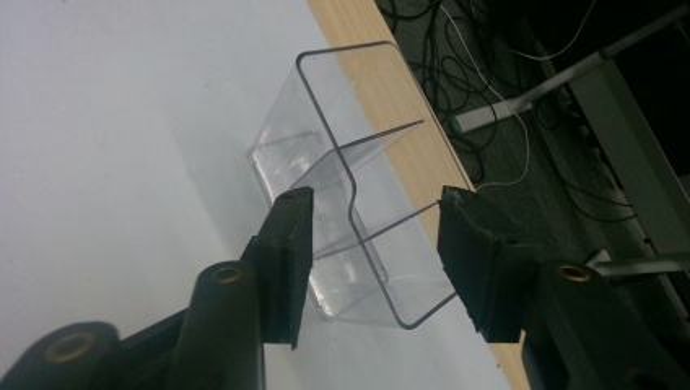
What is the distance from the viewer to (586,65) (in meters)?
1.20

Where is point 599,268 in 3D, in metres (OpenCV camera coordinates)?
(1.046, 0.300, 1.429)

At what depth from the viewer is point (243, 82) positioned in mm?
247

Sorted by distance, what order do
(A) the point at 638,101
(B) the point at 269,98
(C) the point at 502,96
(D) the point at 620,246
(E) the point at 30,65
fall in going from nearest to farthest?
(E) the point at 30,65 → (B) the point at 269,98 → (A) the point at 638,101 → (C) the point at 502,96 → (D) the point at 620,246

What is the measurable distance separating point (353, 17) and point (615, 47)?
1.18 m

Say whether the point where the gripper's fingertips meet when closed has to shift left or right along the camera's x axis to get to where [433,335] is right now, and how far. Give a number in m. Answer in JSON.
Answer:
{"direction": "right", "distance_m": 0.057}

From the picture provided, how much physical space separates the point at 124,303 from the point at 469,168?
4.190ft

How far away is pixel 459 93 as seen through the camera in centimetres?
137.9

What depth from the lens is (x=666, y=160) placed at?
1.16 meters

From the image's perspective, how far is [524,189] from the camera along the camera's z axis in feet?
4.66

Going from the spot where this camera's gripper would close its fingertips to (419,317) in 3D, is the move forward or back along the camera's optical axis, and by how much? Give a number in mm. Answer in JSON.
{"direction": "forward", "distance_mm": 44}

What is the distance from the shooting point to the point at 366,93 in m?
0.19

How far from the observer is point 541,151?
154.2 cm

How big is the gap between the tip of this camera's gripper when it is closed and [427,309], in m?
0.07

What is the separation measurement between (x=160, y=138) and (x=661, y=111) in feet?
4.92

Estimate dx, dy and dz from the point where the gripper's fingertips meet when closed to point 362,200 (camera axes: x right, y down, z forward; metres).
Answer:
(0.005, -0.004, 0.147)

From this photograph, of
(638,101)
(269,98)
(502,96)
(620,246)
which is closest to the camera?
(269,98)

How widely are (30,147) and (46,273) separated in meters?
0.07

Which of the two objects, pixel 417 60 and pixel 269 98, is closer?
pixel 269 98

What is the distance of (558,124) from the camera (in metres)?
1.66

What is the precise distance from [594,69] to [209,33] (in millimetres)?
1390

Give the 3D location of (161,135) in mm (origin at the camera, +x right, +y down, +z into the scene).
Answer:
(-110, -36, 212)

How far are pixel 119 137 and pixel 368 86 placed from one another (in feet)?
0.47

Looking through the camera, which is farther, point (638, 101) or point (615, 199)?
point (615, 199)

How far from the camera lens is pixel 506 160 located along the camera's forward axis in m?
1.42

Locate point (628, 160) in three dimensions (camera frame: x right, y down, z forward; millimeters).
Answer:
(1014, -126, 1243)
